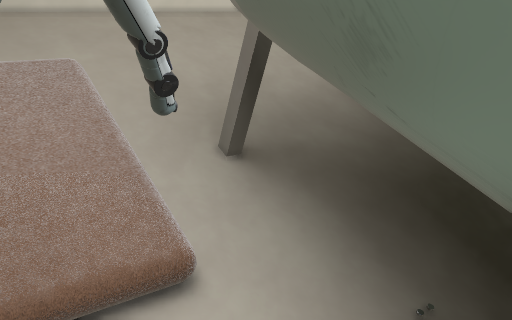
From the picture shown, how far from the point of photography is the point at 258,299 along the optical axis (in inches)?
53.90

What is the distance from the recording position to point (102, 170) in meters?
1.455

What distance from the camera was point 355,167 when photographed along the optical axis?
79.09 inches

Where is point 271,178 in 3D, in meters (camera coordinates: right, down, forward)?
(0.059, 0.070, 1.816)

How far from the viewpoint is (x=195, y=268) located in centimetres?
140.1

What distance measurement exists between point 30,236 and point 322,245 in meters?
0.891

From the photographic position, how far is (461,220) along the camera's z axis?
189.6cm

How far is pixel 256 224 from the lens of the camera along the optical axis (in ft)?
5.263

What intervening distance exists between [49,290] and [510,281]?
59.01 inches

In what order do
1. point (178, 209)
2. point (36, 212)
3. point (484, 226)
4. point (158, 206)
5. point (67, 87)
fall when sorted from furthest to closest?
1. point (484, 226)
2. point (67, 87)
3. point (178, 209)
4. point (158, 206)
5. point (36, 212)

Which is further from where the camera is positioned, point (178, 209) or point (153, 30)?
point (178, 209)

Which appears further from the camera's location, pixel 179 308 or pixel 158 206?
pixel 158 206

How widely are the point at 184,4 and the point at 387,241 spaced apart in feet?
6.203

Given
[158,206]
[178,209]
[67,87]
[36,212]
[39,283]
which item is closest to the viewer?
[39,283]

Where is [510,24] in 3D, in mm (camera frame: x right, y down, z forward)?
(15, -8, 28)

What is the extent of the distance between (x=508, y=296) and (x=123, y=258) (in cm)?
128.1

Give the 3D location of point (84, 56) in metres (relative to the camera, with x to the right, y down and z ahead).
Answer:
(-0.786, -0.474, 2.186)

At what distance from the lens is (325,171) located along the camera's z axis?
1.935m

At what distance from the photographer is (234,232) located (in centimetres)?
155.1

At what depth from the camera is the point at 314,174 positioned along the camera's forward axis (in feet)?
6.238

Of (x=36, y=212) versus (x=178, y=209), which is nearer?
(x=36, y=212)

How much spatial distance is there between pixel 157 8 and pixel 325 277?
1942 mm

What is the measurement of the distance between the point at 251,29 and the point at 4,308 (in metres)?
1.065
